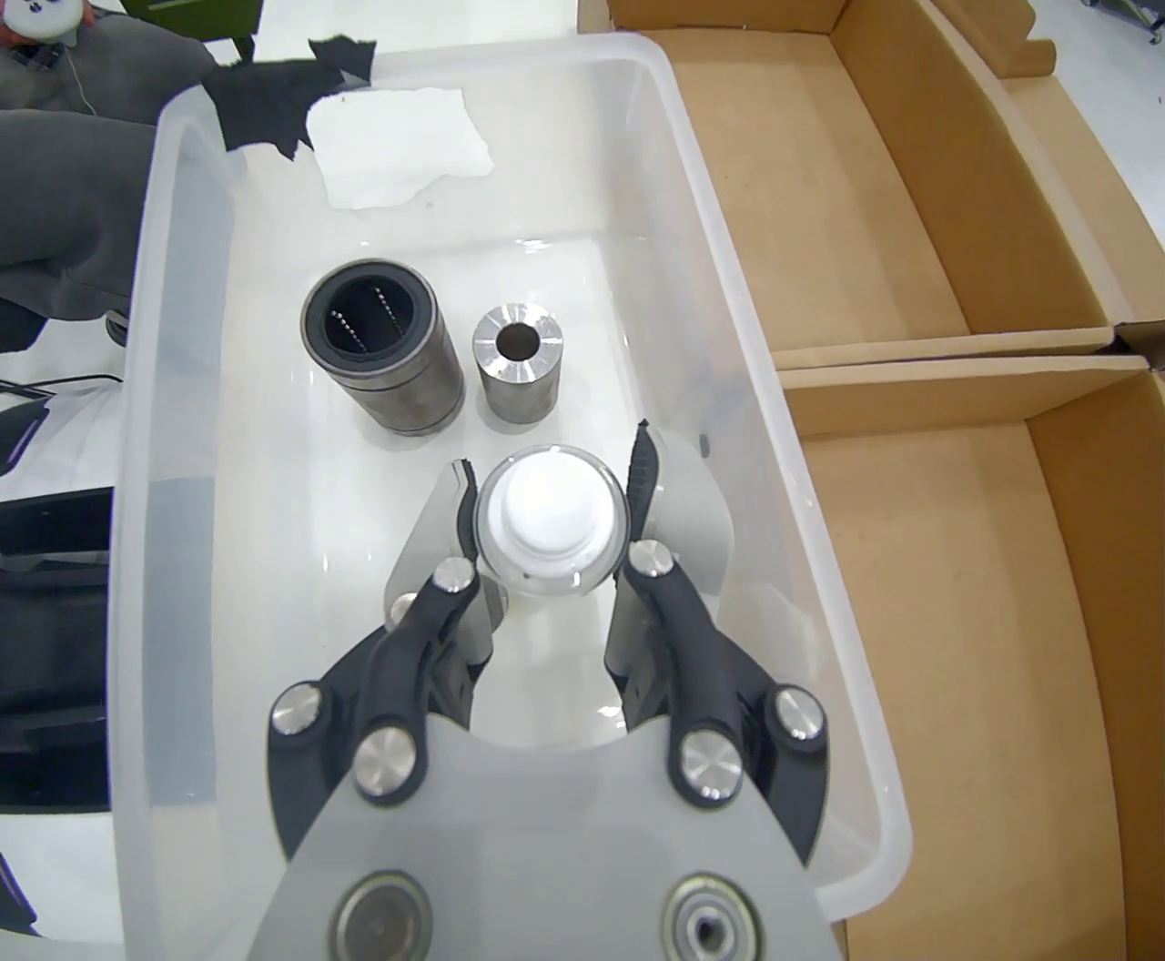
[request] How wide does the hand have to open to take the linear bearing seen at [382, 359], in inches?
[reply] 1.9 inches
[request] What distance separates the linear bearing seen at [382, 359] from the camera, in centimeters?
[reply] 16.0 centimeters
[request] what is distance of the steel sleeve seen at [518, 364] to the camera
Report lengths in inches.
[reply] 7.2 inches
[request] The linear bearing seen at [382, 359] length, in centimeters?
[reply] 7.8 centimeters
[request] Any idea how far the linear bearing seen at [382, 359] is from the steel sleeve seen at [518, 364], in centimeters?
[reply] 5.3 centimeters
